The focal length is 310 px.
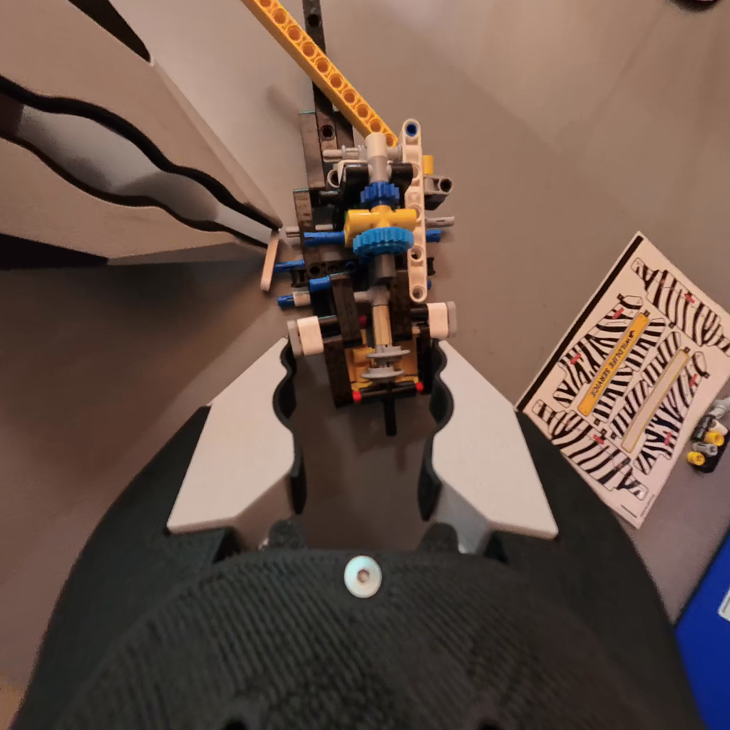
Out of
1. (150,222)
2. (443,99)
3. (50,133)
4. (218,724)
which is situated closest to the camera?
(218,724)

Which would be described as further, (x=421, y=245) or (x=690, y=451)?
(x=690, y=451)

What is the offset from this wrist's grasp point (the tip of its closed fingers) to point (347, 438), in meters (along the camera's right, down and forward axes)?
(-0.009, 0.052, 0.006)

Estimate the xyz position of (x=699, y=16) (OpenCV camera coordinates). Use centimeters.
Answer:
(21.7, -22.7, 19.9)

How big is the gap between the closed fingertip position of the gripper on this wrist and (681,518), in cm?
22.4

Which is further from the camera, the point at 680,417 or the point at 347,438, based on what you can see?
the point at 680,417

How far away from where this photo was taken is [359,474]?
0.159 metres

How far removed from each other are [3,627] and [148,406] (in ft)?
0.360

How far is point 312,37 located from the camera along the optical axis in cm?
14.2

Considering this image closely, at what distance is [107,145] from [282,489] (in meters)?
0.183

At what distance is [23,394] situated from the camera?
13.7 centimetres

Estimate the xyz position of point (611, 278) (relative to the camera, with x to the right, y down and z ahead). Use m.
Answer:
(0.149, -0.052, 0.185)

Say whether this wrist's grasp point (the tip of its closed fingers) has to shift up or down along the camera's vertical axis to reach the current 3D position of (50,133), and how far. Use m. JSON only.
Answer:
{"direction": "up", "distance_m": 0.092}

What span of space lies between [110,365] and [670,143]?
34.5 cm

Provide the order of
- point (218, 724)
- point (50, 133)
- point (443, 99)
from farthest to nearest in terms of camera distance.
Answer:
1. point (443, 99)
2. point (50, 133)
3. point (218, 724)

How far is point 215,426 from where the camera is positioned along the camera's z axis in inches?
3.28

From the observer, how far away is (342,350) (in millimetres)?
123

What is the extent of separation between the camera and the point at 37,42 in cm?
7.7

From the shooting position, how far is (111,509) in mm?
64

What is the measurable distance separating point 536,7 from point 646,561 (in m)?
0.335

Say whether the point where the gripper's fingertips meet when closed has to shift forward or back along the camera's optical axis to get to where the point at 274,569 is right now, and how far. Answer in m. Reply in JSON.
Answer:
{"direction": "back", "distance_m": 0.102}

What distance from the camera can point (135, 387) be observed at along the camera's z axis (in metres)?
0.144

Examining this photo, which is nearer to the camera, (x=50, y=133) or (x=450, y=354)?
(x=450, y=354)

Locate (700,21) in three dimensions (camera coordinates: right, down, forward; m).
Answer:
(0.218, -0.223, 0.199)

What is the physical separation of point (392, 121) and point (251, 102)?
0.074 m

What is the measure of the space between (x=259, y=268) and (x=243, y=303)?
1.9cm

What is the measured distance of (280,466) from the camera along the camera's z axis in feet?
0.237
